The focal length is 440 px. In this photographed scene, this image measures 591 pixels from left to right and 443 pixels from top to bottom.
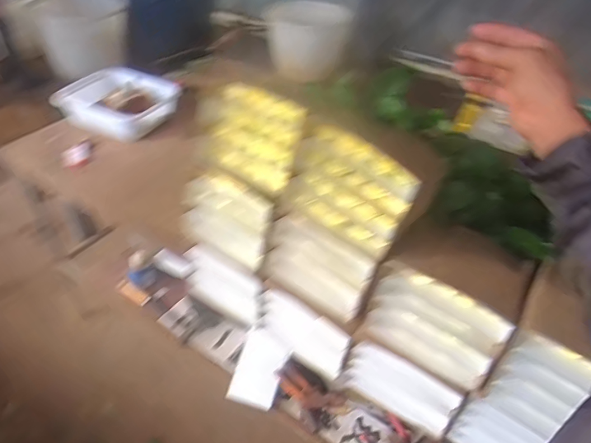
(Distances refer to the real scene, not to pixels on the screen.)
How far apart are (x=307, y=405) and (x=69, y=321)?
39.39 inches

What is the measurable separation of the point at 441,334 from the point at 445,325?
0.73 inches

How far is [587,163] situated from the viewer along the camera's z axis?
1.340 ft

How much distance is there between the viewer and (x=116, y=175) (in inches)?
47.11

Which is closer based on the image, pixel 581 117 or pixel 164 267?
pixel 581 117

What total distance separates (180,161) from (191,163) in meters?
0.028

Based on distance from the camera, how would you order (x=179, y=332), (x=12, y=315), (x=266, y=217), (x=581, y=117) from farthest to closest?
(x=12, y=315) > (x=179, y=332) > (x=266, y=217) > (x=581, y=117)

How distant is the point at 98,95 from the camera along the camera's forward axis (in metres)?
1.296

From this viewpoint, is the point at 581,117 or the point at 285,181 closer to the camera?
the point at 581,117

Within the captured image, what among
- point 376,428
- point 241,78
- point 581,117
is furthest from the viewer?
point 241,78

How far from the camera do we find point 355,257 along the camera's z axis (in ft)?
2.054

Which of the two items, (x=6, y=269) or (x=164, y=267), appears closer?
(x=164, y=267)

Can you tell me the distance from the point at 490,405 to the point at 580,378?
133 millimetres

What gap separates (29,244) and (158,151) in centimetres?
143.5

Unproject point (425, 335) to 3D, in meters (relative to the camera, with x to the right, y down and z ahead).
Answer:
(0.181, 0.158, 0.616)

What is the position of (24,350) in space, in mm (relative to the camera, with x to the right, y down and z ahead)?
(-966, 459, 1580)

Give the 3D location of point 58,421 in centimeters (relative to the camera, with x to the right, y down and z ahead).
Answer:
(-75.8, 64.0, 141.9)

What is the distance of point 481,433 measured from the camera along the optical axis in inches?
25.38

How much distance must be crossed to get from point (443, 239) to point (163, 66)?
1194 mm

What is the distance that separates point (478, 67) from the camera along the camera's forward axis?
19.69 inches

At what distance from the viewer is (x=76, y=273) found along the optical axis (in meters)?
1.371

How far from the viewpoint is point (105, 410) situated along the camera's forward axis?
1.422m

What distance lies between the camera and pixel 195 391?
1.407m
